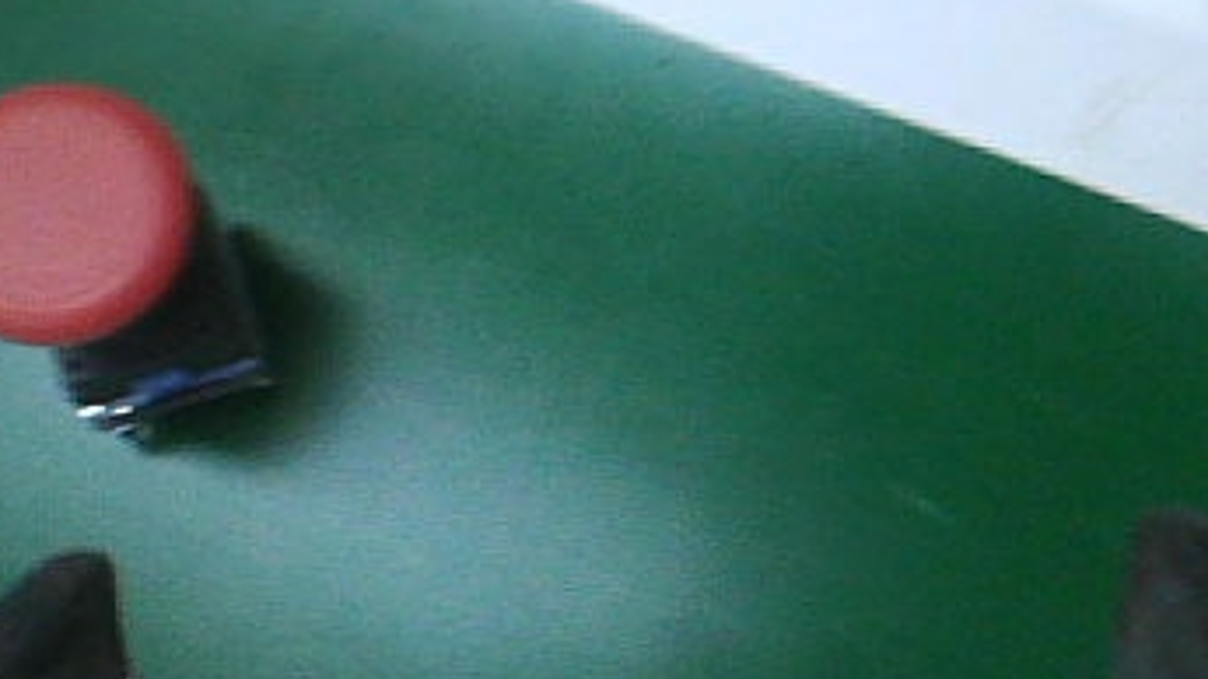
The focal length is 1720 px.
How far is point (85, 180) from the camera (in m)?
0.22
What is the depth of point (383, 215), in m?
0.31
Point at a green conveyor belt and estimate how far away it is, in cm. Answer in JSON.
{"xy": [702, 467], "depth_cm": 29.6}
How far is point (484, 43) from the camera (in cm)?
31.6
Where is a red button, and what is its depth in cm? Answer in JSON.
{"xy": [54, 211], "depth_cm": 22.2}
